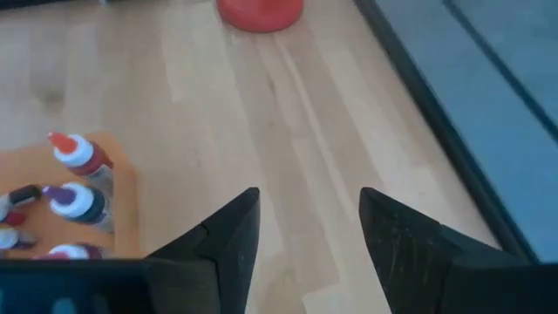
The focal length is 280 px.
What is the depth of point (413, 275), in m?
0.072
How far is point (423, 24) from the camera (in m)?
1.738
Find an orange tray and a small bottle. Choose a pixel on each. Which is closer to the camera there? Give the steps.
Orange tray: pixel (30, 166), depth ≈ 30.5 cm
Small bottle: pixel (80, 203), depth ≈ 23.9 cm
Comparison: 23.9 < 30.5
Closer to the camera: small bottle
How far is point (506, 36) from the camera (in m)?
1.728
